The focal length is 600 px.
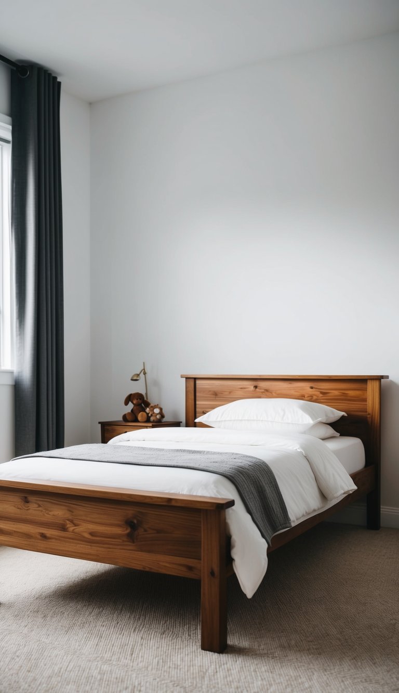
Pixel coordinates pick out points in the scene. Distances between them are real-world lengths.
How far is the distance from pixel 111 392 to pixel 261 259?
1485mm

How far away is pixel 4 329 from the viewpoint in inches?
150

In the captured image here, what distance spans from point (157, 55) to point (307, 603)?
3.29 m

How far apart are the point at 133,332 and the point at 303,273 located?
52.5 inches

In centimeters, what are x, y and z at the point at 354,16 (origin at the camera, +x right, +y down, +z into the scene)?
(86, -184, 335)

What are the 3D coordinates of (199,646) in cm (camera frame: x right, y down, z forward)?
(0, 95, 190)

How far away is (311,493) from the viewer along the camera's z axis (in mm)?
2510

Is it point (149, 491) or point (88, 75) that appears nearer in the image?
point (149, 491)

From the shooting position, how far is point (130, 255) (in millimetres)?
4418

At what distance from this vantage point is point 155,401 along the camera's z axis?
14.0 feet

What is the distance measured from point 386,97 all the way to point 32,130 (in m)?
2.16

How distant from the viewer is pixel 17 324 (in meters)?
3.73

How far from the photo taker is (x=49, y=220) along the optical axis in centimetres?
392

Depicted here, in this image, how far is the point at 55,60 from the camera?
3.85m

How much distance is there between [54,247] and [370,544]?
8.61 feet

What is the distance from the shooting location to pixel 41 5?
323 cm

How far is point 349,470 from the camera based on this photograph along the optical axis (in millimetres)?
3061

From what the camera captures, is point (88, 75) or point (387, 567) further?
point (88, 75)

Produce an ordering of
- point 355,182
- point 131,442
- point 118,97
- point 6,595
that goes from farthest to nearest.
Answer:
point 118,97
point 355,182
point 131,442
point 6,595

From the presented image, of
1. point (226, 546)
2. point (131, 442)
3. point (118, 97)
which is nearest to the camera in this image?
point (226, 546)

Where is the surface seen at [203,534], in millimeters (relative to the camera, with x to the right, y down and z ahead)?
(14, 581, 1866)

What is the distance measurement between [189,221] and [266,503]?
252 cm
